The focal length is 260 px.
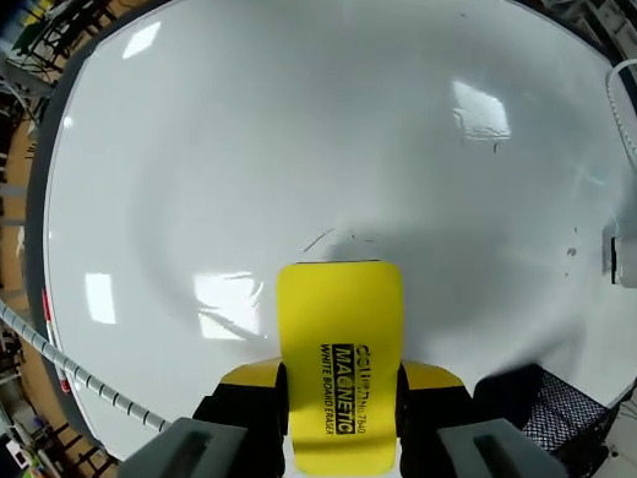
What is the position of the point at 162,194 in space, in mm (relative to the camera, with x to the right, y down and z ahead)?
(-118, -34, 167)

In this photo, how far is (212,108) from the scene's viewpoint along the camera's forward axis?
166mm

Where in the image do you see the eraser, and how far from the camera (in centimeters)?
(337, 362), 8.9 centimeters

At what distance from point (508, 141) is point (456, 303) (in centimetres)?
13.1

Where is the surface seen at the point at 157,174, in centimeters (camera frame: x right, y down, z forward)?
(-12.5, -5.0, 16.8)

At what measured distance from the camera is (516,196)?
147 mm

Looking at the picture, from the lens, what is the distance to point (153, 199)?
0.548 ft

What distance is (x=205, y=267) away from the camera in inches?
6.38

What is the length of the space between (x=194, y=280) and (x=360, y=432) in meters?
0.14

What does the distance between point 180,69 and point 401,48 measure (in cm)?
18.9

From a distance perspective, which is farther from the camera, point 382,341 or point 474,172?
point 474,172

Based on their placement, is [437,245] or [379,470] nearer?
[379,470]

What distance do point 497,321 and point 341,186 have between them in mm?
146

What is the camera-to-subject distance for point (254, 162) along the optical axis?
0.531ft

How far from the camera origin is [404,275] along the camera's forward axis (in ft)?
0.50

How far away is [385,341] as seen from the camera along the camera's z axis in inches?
3.50

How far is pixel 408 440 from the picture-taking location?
2.29 inches
